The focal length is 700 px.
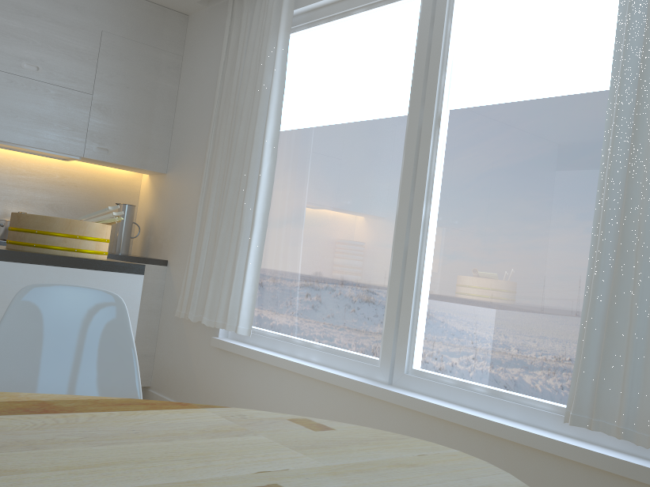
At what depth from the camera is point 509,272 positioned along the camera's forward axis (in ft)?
9.07

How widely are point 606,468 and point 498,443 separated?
45 centimetres

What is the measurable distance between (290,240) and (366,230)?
0.60m

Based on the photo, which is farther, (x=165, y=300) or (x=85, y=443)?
(x=165, y=300)

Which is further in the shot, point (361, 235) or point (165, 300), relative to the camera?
point (165, 300)

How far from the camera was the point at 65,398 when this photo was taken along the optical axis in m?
1.27

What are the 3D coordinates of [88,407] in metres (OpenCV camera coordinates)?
(-0.41, 0.29, 1.23)

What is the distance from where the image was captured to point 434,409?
2.79 meters

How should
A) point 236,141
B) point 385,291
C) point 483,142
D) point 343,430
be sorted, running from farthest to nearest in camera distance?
1. point 236,141
2. point 385,291
3. point 483,142
4. point 343,430

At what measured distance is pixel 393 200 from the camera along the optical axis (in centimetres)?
330

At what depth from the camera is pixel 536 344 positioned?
8.66 feet

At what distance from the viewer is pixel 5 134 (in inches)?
166

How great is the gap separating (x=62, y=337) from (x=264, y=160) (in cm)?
228

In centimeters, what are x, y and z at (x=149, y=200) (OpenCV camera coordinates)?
(-128, -31, 507)

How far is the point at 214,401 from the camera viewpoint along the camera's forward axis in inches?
161

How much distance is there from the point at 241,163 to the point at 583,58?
203cm

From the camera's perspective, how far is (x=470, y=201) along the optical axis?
9.68ft

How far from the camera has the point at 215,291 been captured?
399 cm

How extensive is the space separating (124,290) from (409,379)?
1.26 metres

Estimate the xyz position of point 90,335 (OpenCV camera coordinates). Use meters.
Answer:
(-0.59, 0.23, 1.75)

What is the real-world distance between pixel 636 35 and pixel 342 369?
193 centimetres

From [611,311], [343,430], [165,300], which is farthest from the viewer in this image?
[165,300]

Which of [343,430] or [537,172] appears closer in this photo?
[343,430]
